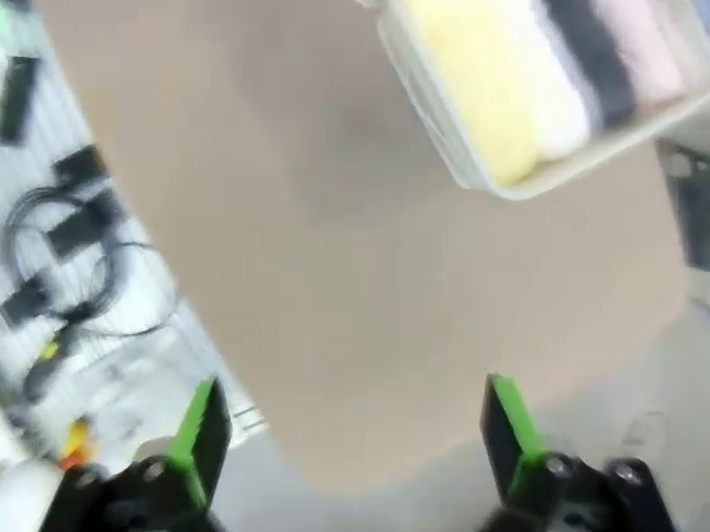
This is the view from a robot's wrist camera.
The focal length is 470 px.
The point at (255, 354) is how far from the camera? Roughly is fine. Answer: 56 centimetres.
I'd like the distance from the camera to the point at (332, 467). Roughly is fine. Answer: 61 centimetres.
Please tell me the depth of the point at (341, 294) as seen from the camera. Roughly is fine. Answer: 54 centimetres.
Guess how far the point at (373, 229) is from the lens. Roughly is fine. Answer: 52 centimetres.
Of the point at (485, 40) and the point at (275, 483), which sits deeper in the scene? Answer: The point at (275, 483).
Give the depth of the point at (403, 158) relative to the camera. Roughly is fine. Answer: 49 centimetres.
